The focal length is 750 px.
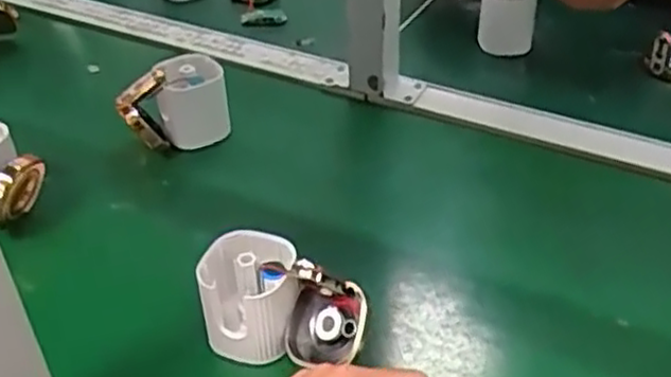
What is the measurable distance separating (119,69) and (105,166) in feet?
0.668

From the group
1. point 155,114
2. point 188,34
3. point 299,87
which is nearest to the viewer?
point 155,114

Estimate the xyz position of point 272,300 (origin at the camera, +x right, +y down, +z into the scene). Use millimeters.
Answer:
(-38, 68, 468)

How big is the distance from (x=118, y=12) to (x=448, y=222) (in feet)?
1.682

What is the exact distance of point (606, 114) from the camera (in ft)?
2.380

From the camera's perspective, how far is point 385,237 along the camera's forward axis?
2.000 feet

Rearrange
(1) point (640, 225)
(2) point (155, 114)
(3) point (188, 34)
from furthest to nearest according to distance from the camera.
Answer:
(3) point (188, 34) > (2) point (155, 114) > (1) point (640, 225)

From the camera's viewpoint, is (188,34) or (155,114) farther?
(188,34)

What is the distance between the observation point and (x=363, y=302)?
0.457 metres

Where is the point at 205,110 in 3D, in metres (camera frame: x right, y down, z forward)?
(-0.113, -0.068, 0.663)

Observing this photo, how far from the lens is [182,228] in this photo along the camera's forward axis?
2.011 ft

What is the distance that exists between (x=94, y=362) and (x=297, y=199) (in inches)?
7.70

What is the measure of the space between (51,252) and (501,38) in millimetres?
481

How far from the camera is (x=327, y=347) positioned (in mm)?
468

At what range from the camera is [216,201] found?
0.623m

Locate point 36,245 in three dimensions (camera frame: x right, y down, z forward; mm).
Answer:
(-230, 43, 604)

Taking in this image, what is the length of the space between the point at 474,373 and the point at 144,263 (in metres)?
0.288

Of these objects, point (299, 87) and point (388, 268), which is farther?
point (299, 87)

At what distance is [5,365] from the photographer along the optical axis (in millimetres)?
403

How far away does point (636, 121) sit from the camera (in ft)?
2.393

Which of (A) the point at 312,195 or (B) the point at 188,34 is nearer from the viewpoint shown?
(A) the point at 312,195

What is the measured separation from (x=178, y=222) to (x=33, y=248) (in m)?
0.109

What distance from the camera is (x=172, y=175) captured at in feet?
2.228
